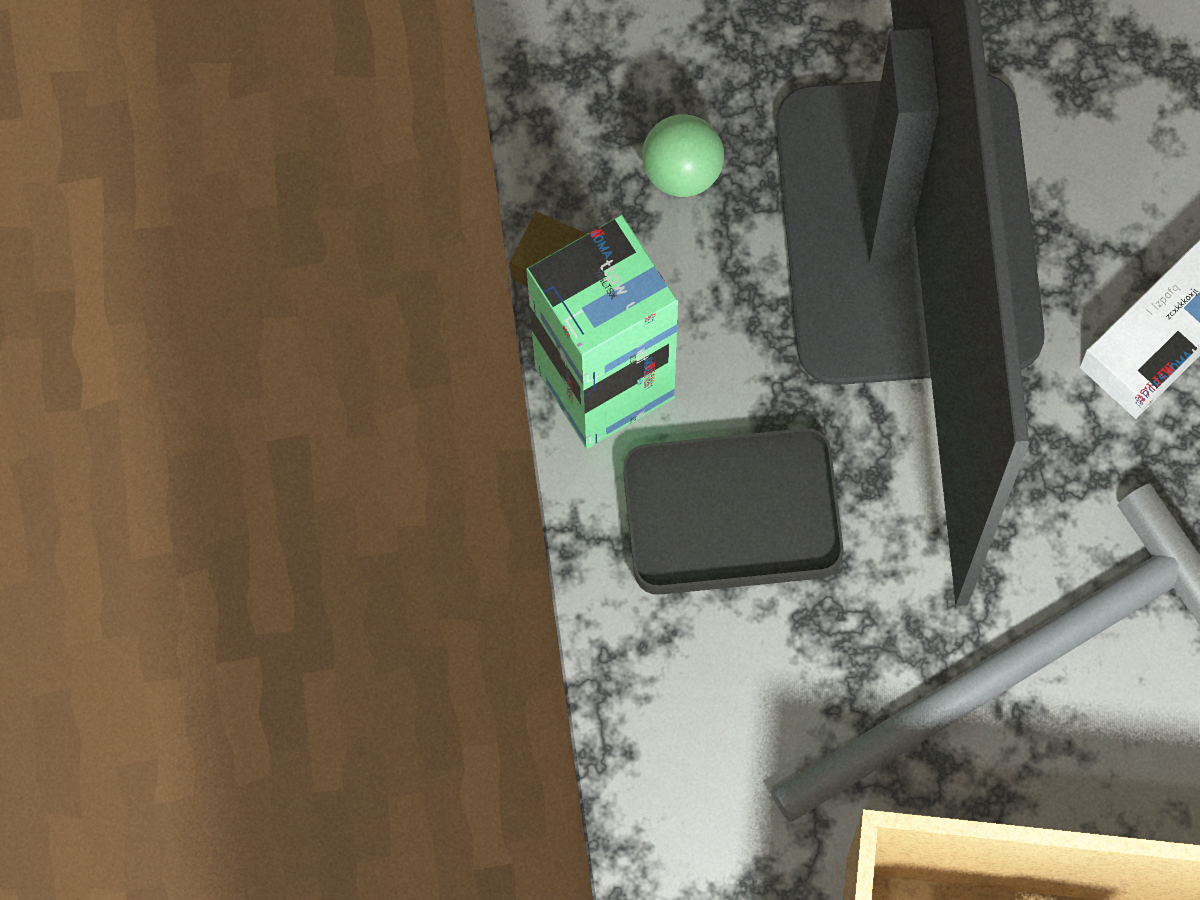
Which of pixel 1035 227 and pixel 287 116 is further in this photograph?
pixel 287 116

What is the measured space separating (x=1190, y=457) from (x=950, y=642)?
211 millimetres

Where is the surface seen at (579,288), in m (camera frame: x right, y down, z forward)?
(-0.013, -0.102, 2.122)

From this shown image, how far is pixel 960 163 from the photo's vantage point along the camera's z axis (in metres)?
1.996

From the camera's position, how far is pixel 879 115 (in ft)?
7.169

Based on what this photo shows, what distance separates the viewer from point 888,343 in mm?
2311

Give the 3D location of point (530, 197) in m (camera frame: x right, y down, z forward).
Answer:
(-0.049, -0.176, 2.356)

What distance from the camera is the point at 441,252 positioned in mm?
3190

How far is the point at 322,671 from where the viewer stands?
3.072 metres

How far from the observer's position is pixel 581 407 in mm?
2223

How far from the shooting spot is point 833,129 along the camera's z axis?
2358mm

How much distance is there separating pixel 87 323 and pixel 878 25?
105.1cm

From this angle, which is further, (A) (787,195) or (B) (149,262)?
(B) (149,262)

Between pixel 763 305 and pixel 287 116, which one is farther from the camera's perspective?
pixel 287 116

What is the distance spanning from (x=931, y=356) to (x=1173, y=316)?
7.19 inches

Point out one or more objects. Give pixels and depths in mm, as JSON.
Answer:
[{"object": "tray", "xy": [732, 511], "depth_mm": 2284}, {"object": "monitor", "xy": [921, 251], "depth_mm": 2237}]

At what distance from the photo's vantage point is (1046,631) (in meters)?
2.236

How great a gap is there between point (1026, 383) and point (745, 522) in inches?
8.58
